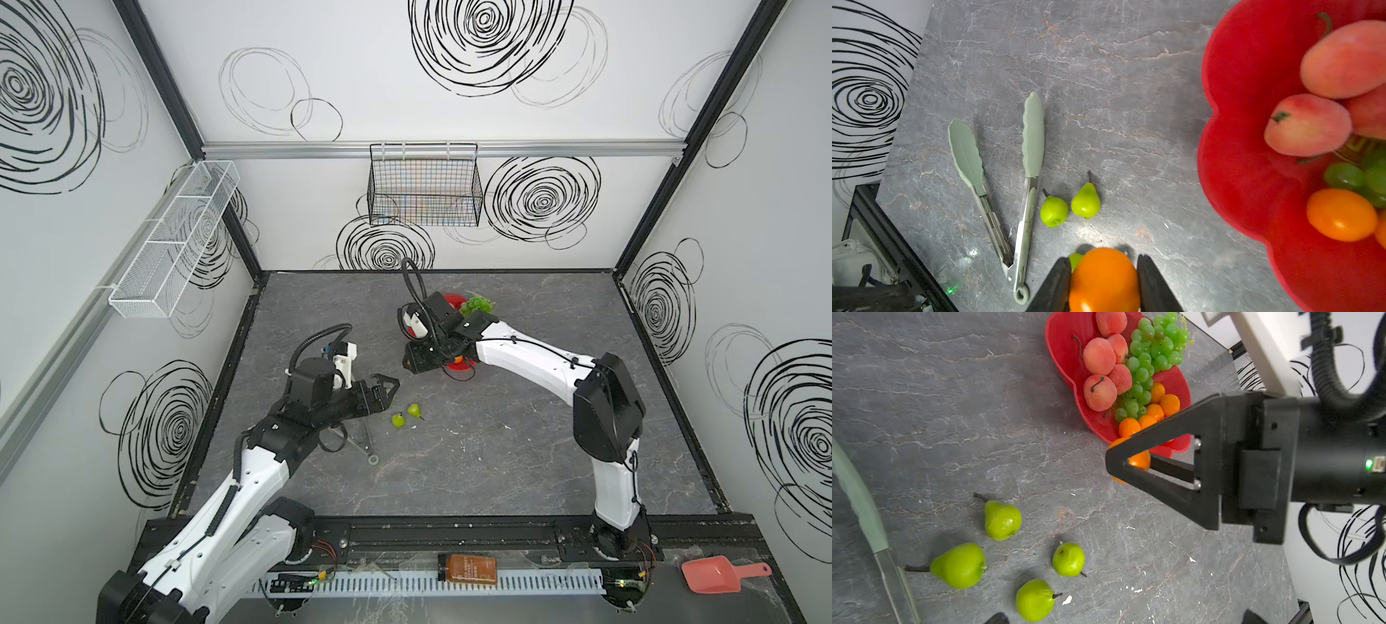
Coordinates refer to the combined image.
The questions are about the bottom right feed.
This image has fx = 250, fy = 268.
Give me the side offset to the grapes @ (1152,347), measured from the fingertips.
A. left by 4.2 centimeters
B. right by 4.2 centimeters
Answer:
B. right by 4.2 centimeters
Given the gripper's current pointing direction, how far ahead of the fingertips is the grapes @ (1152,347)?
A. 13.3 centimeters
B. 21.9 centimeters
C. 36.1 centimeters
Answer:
C. 36.1 centimeters
